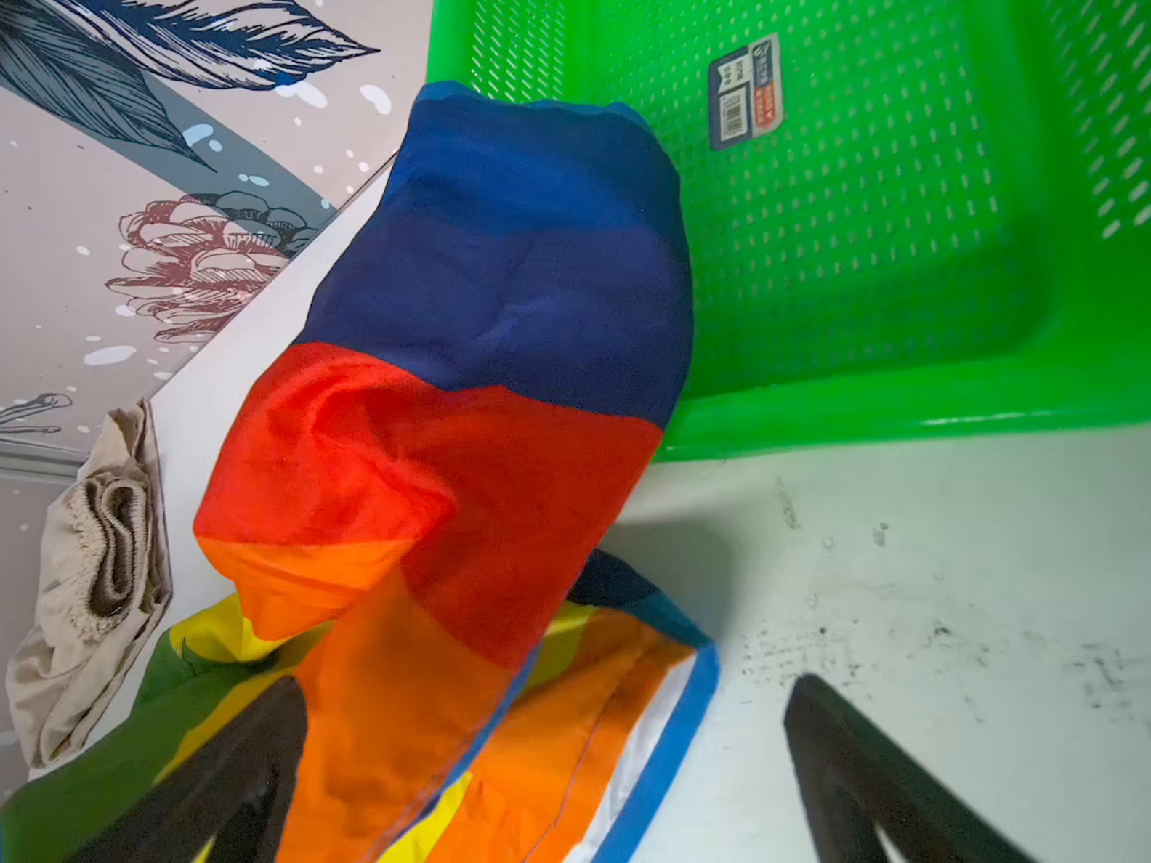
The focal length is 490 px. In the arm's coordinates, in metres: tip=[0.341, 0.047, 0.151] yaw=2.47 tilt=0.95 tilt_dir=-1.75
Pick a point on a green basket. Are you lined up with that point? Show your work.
Green basket: at (970, 258)
Where the gripper would land if it went straight down: (725, 644)
Gap right in the image ≈ 0.110 m
Gap up in the image ≈ 0.131 m
Image right, in the arm's axes = (cos(yaw), sin(yaw)) = (cos(2.47), sin(2.47)) = (-0.783, 0.622)
Image up, in the arm's axes = (-sin(yaw), cos(yaw)) = (-0.622, -0.783)
Move = gap right × image right + gap up × image up = 0.110 × (-0.783, 0.622) + 0.131 × (-0.622, -0.783) = (-0.168, -0.034) m
New position = tip + move = (0.341, 0.047) + (-0.168, -0.034) = (0.173, 0.013) m
Distance to move = √((-0.168)² + (-0.034)²) = 0.171 m
Lined up (within 0.02 m)? 0.171 ≥ 0.02, so no
